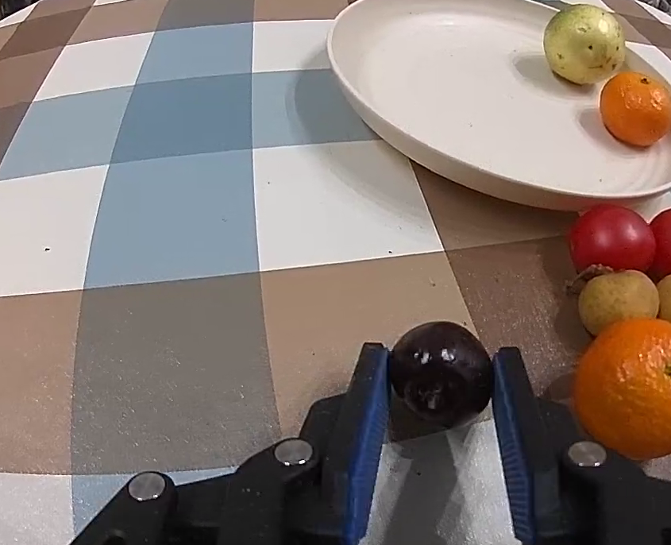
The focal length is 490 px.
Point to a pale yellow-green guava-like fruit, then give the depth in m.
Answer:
[583, 44], 0.259 m

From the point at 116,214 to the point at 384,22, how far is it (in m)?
0.216

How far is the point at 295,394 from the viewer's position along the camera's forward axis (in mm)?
166

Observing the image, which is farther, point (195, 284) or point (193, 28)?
point (193, 28)

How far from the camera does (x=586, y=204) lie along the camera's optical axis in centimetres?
19.0

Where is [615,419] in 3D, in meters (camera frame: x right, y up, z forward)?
(0.085, -0.048, 0.130)

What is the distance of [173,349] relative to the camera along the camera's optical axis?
0.174 metres

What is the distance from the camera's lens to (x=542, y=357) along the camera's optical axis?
175 mm

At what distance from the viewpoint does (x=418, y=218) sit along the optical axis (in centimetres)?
21.8

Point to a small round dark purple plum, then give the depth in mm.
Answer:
(440, 380), 121 mm

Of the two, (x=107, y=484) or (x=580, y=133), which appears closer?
(x=107, y=484)

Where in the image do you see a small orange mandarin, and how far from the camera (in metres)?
[637,108], 0.233 metres

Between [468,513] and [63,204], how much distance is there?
0.719ft

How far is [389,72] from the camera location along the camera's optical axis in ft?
0.927

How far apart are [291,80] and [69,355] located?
0.202 metres

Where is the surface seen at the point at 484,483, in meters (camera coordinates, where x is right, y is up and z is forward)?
(0.046, -0.070, 0.145)

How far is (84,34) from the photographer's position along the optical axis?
323 mm

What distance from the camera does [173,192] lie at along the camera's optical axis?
22.2cm

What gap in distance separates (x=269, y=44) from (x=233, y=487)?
0.304 meters

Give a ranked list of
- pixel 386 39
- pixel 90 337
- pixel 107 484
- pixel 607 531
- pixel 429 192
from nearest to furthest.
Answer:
pixel 607 531, pixel 107 484, pixel 90 337, pixel 429 192, pixel 386 39
